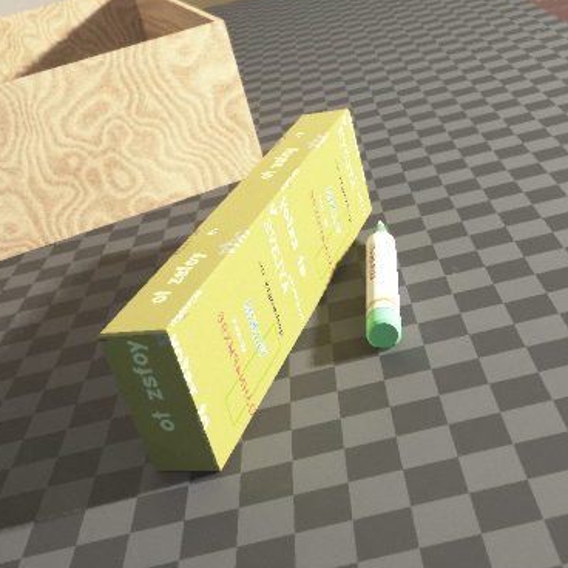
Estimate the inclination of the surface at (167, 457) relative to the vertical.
0 degrees
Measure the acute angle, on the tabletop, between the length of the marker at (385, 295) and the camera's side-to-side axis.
85 degrees
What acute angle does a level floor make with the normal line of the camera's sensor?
25 degrees
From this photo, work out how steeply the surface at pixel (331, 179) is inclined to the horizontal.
90 degrees
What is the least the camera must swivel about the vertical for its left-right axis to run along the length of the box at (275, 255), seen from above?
71 degrees
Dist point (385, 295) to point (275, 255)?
0.042 m
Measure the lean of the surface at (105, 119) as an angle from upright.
0 degrees
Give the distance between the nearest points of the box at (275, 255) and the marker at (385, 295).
0.012 m
